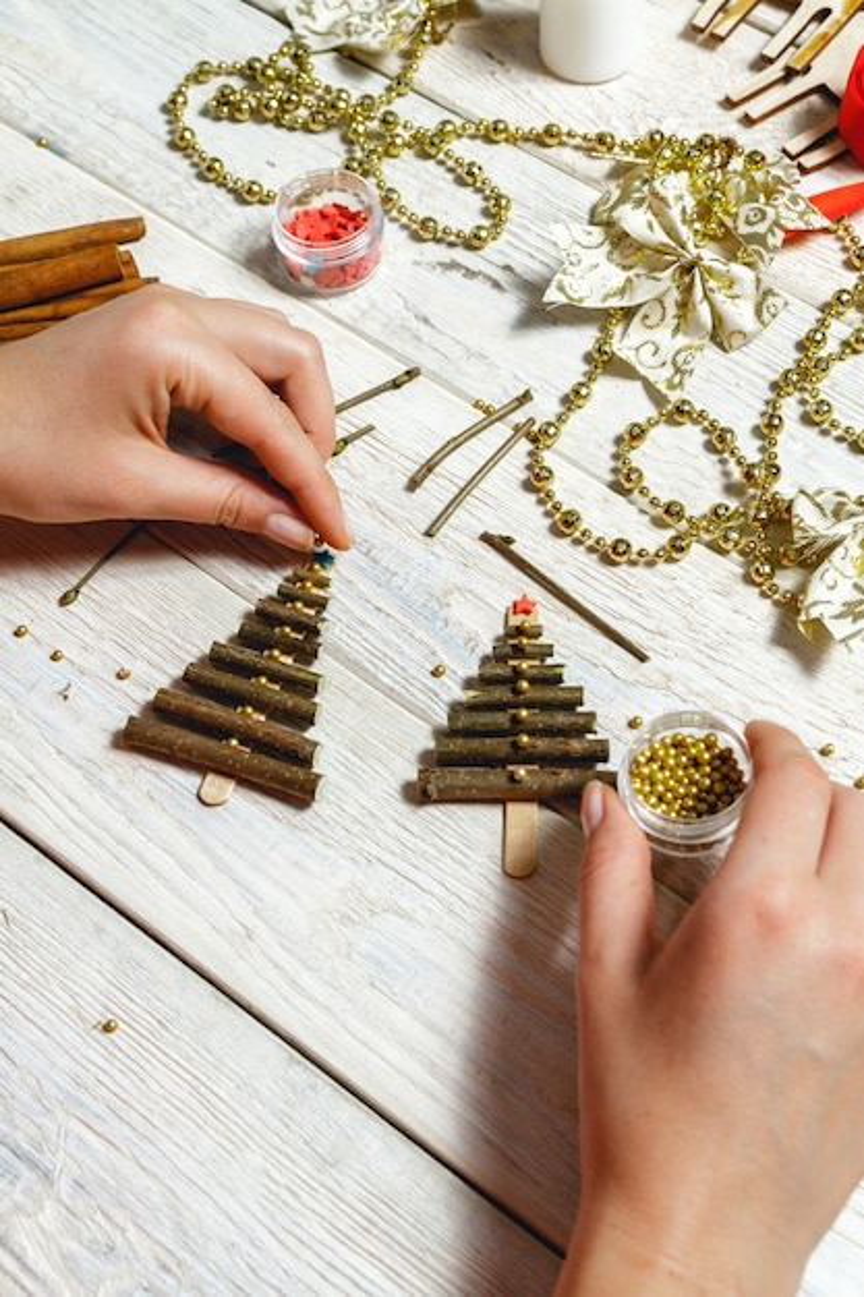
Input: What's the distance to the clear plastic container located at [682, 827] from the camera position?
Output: Depth: 65.0 centimeters.
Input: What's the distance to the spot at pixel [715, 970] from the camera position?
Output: Depth: 58.4 centimeters.
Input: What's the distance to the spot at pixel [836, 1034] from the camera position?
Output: Depth: 58.7 centimeters.
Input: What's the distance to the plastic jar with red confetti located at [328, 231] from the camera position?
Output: Depth: 78.8 centimeters.
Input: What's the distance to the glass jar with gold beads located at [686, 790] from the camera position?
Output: Depth: 65.5 centimeters.
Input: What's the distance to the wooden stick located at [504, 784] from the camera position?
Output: Depth: 67.7 centimeters.
